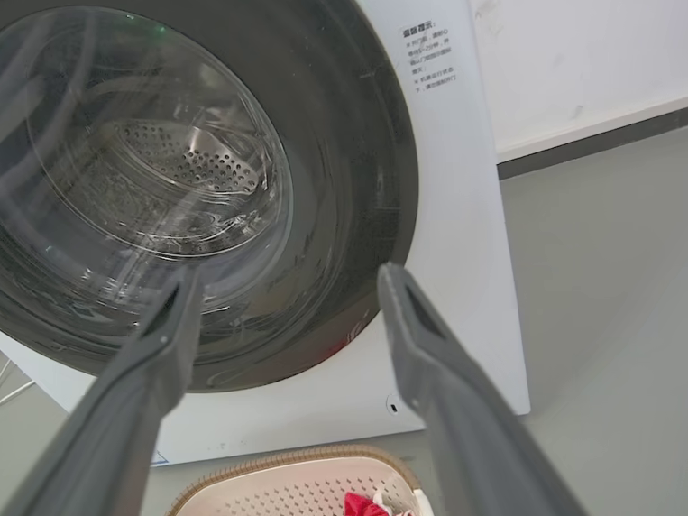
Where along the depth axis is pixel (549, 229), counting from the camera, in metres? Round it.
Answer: 0.89
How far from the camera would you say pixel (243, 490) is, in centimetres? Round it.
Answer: 53
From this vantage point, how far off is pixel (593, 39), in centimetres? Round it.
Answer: 87
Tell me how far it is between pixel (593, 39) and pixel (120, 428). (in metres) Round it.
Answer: 1.04
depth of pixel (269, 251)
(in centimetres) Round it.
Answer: 45
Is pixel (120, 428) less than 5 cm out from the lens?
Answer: No
